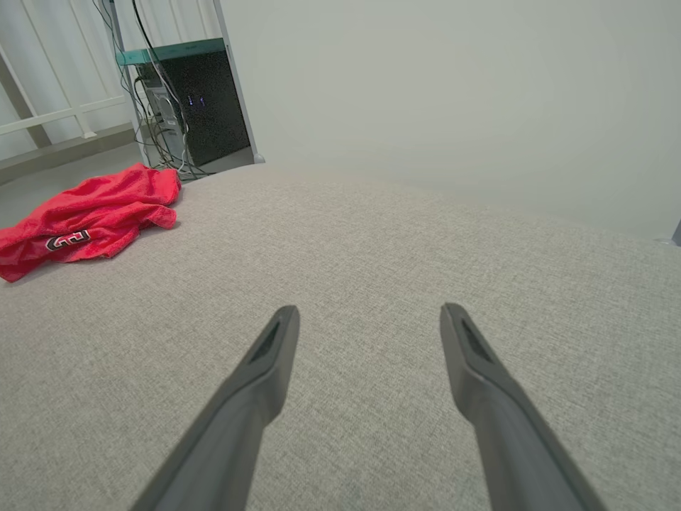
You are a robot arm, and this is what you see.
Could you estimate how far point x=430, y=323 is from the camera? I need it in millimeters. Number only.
208

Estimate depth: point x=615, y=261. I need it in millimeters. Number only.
243

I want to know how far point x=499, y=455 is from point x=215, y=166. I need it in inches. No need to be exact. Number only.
75

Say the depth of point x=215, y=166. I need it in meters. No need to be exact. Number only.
1.79

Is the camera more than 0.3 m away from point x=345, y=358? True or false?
false

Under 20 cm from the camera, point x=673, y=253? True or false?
false

